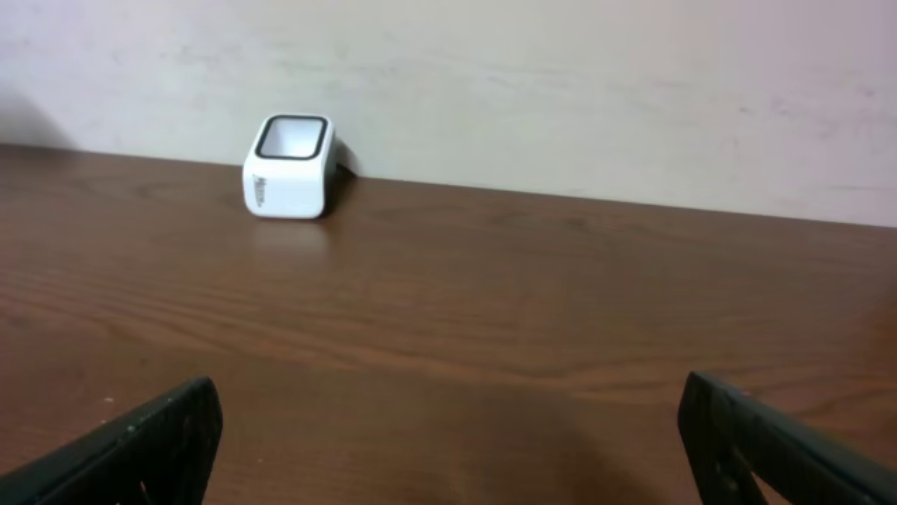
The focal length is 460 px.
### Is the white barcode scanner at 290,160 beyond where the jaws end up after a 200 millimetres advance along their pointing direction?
yes

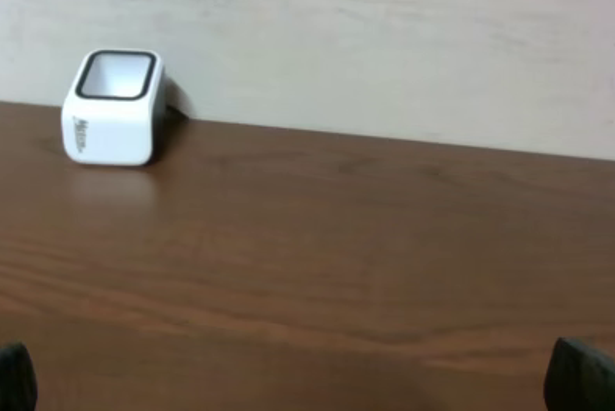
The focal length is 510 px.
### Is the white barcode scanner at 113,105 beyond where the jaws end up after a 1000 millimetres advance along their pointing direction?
no

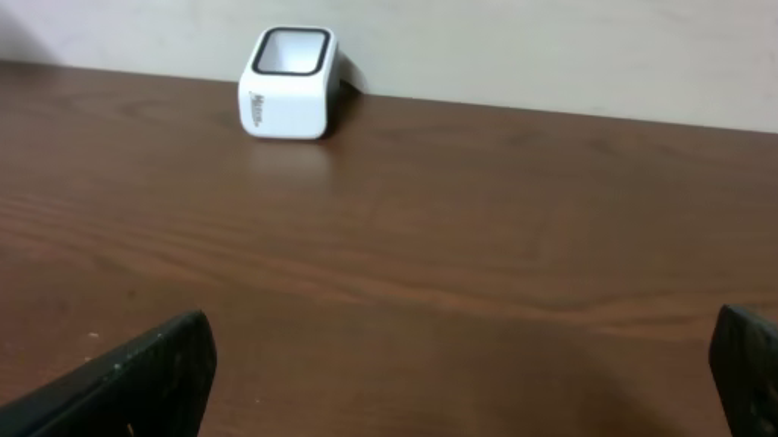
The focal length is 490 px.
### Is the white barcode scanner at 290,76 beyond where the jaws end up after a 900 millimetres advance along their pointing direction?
no

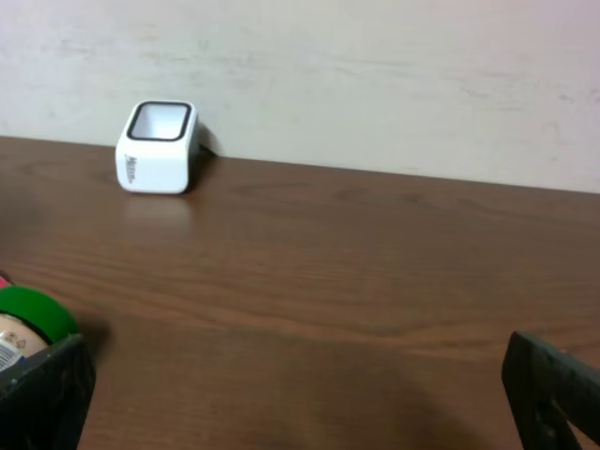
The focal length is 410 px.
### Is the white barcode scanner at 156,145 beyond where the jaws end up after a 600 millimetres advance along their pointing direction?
no

